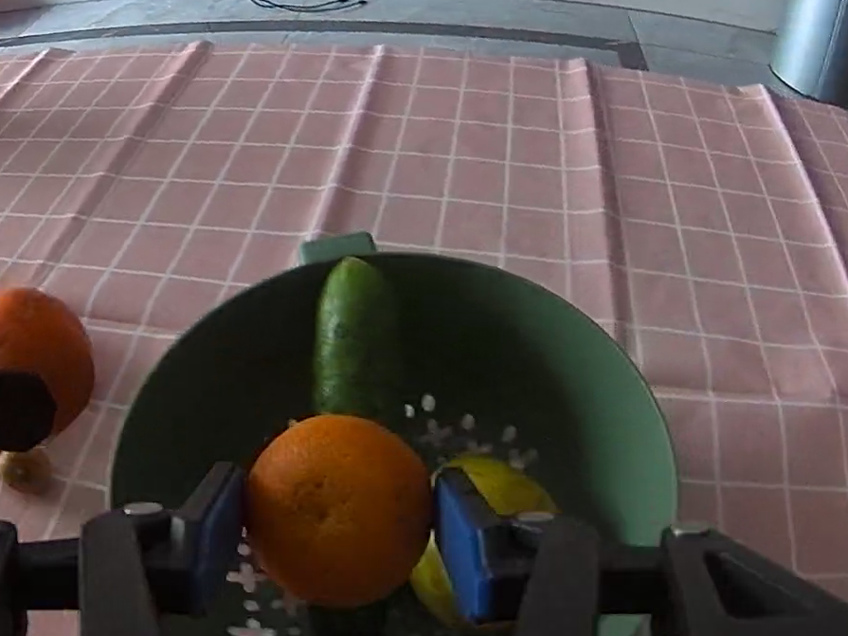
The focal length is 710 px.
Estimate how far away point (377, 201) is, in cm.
45.6
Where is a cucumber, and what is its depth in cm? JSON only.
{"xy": [359, 365], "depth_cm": 27.4}
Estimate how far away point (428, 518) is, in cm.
13.7
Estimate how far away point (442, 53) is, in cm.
58.8
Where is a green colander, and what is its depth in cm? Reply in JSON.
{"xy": [512, 374], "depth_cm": 30.5}
